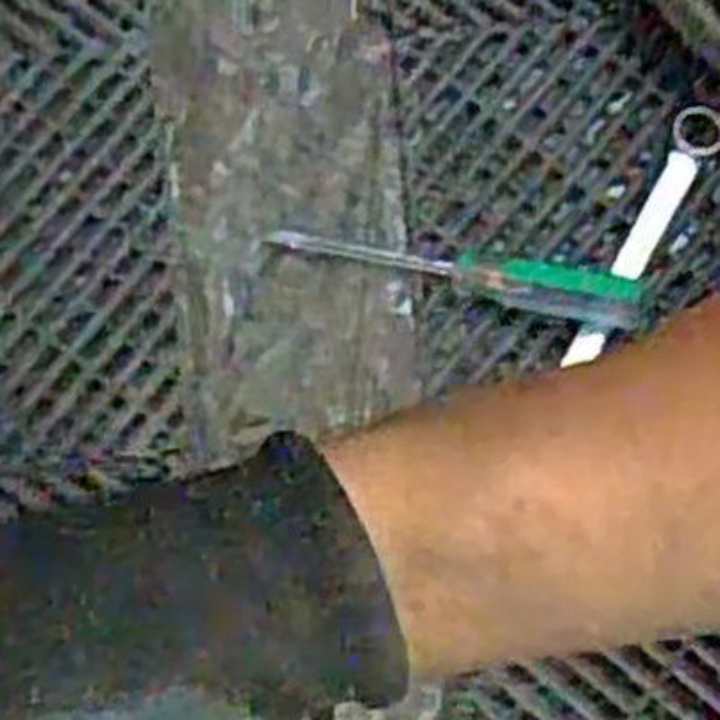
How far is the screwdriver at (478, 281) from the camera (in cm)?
66.8
